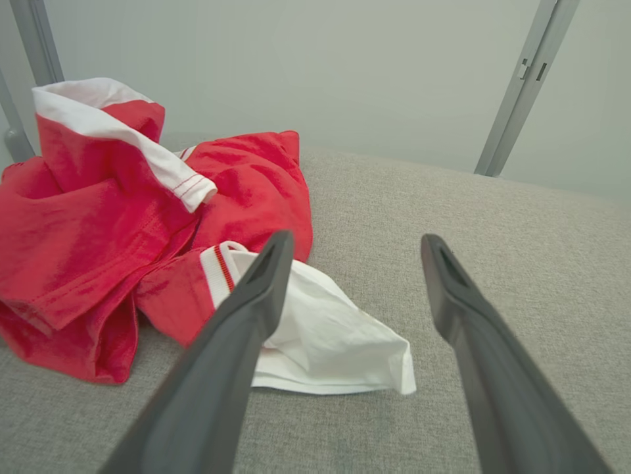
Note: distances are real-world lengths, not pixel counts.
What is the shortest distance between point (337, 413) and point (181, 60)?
715mm

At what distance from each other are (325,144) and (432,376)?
0.61 metres

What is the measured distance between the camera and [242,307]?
0.08 meters

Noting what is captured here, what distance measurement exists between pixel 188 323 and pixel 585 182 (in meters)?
0.89

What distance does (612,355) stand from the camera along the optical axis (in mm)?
197

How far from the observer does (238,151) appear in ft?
1.03

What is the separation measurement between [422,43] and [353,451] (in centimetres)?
65.4

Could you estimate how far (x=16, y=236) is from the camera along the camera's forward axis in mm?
152

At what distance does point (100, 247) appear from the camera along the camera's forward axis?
18.1 centimetres

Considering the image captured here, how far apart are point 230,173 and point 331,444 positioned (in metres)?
0.19

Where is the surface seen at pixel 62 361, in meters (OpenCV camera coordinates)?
(-0.135, 0.066, 0.179)

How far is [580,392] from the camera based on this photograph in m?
0.18

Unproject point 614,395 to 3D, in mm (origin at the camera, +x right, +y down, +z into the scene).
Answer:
(187, 100, 178)

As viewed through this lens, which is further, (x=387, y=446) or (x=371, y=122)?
(x=371, y=122)

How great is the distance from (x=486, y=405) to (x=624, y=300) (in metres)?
0.28

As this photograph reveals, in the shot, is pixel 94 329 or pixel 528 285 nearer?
pixel 94 329

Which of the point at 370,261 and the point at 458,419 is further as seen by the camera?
the point at 370,261

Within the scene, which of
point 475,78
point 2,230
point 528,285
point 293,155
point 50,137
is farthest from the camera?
point 475,78

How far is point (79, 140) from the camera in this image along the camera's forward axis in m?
0.18

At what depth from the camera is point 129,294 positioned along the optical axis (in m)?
0.18

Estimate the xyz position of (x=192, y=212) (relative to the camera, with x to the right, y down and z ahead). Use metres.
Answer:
(-0.075, -0.015, 0.203)

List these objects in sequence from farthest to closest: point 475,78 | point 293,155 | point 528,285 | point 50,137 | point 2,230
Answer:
point 475,78 > point 293,155 > point 528,285 > point 50,137 > point 2,230

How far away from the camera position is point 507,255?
26.9cm
